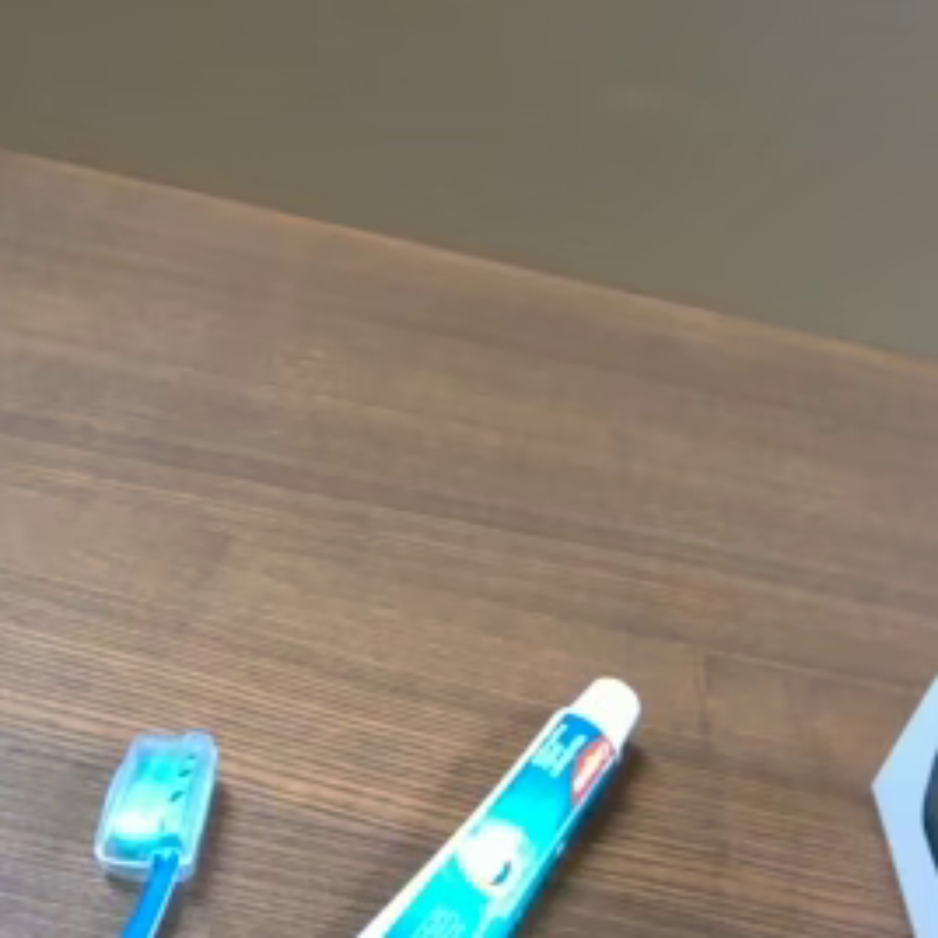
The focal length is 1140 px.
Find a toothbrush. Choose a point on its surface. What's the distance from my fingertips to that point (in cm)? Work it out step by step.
Where the fingertips would meet: at (380, 755), depth ≈ 9.5 cm
Toothbrush: at (166, 775), depth ≈ 27.9 cm
Ahead = object depth − fingertip depth = 27.9 − 9.5 = 18.4 cm
Right of the fingertips ≈ -5.4 cm
Down from the fingertips ≈ 7.0 cm
Total distance = √(ahead² + right² + down²) = √(18.4² + (-5.4)² + 7.0²) = 20.4 cm
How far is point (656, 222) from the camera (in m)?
0.603
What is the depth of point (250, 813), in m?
0.292
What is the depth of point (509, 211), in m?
0.613
